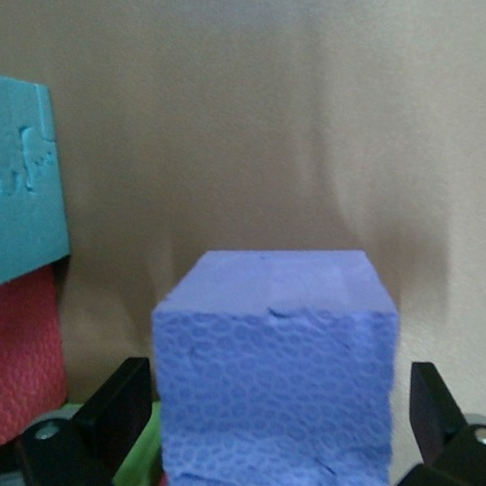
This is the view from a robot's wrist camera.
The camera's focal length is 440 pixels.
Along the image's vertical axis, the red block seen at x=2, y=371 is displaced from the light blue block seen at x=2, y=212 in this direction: down.
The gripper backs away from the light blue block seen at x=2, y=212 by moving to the right.
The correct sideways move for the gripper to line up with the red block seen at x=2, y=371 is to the left.
